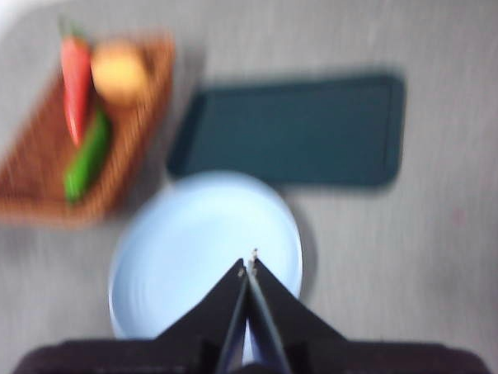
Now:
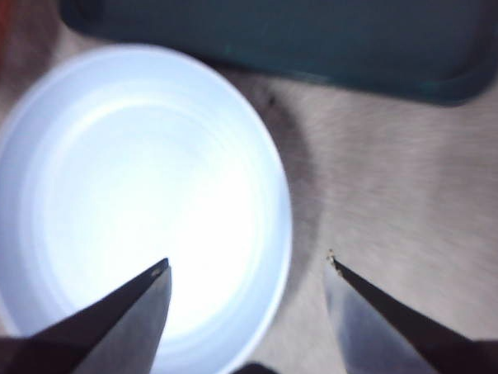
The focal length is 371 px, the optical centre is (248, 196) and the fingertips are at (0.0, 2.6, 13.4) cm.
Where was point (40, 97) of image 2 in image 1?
[156, 211]
